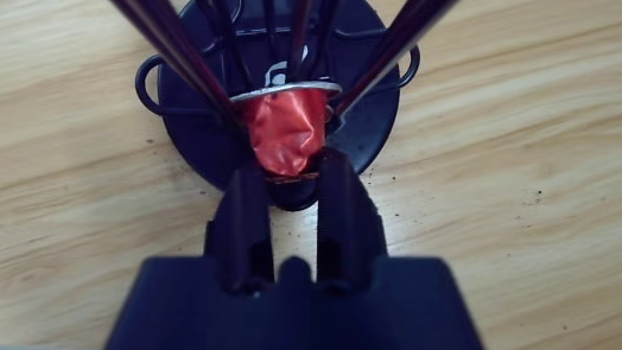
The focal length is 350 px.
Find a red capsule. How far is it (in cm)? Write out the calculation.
Position in the image: (285, 128)
Endpoints: (283, 85), (307, 167)
Span in the image = √((307 - 283)² + (167 - 85)²) = 85 px
Actual span ≈ 2.8 cm
Depth = focal length · actual span / span in the image = 350 · 2.8 / 85 = 11.5 cm
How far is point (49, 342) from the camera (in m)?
0.16
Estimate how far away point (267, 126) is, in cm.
11.6
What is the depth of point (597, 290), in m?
0.17
